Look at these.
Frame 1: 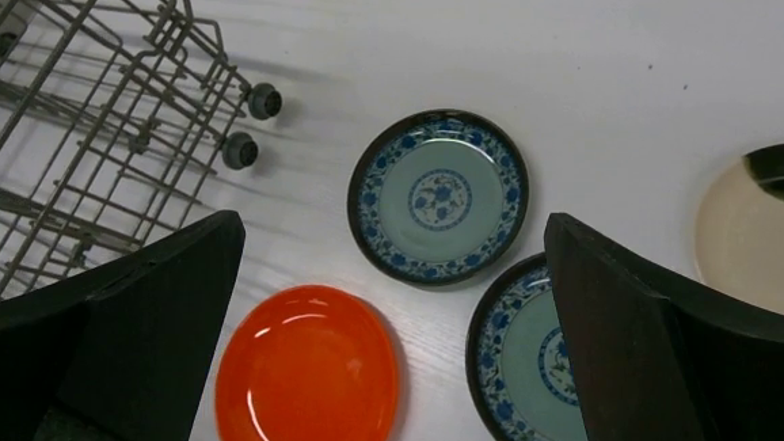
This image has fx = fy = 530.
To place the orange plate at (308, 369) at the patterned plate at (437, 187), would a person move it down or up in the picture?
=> up
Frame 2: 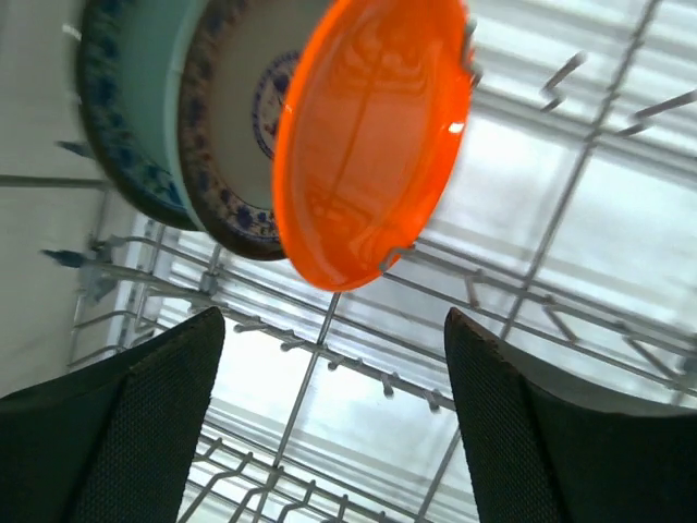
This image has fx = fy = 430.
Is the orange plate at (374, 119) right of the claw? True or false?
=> True
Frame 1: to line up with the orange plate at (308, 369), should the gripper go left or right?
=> left
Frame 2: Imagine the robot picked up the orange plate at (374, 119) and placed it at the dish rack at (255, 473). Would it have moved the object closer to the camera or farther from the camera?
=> farther
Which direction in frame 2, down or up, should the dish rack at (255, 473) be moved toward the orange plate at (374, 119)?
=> up
